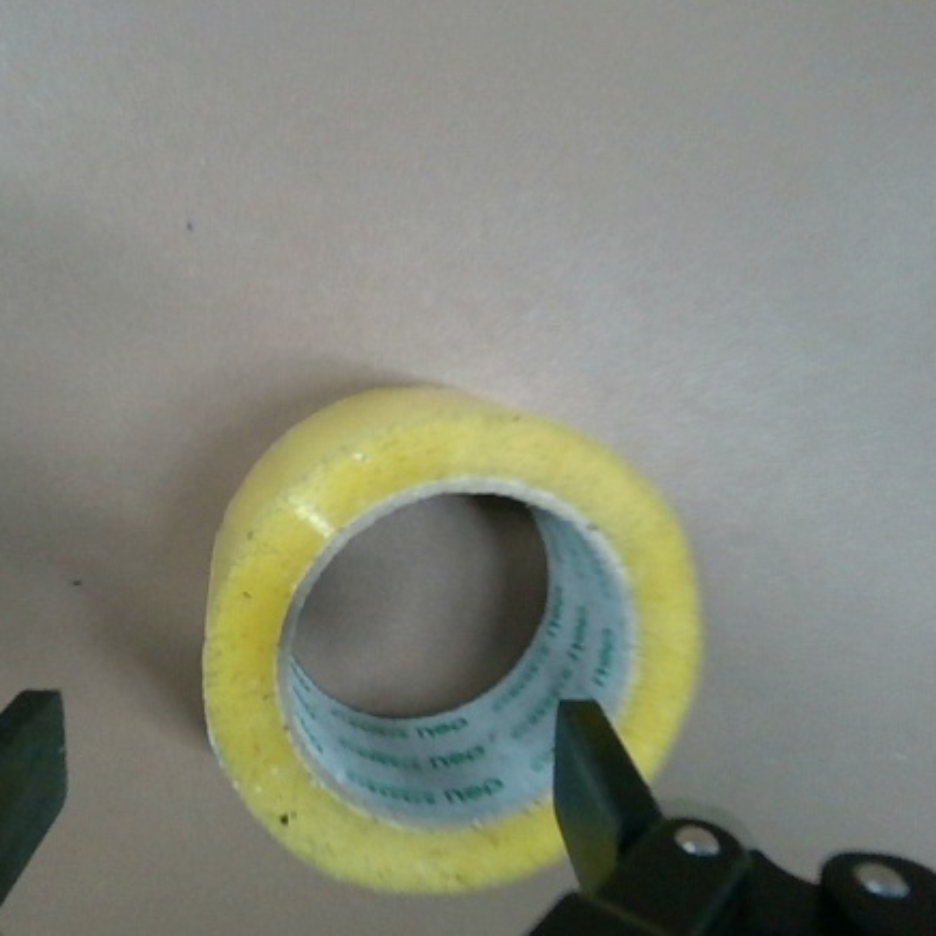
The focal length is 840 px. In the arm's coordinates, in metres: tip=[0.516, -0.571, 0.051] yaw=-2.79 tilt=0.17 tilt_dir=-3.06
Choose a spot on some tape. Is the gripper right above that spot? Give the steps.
Tape: at (412, 805)
Where the gripper would land: (307, 723)
Error right in the image: about 0.024 m
Error up in the image: about -0.025 m
Image right, in the arm's axes = (cos(yaw), sin(yaw)) = (cos(-2.79), sin(-2.79)) = (-0.939, -0.344)
Image up, in the arm's axes = (-sin(yaw), cos(yaw)) = (0.344, -0.939)
Move = error right * image right + error up * image up = 0.024 * (-0.939, -0.344) + (-0.025) * (0.344, -0.939) = (-0.031, 0.015) m
Target = tip + move = (0.516, -0.571) + (-0.031, 0.015) = (0.485, -0.556) m
Length of the move = sqrt((-0.031)^2 + 0.015^2) = 0.034 m
Lined up (within 0.02 m)? 0.034 >= 0.02, so no
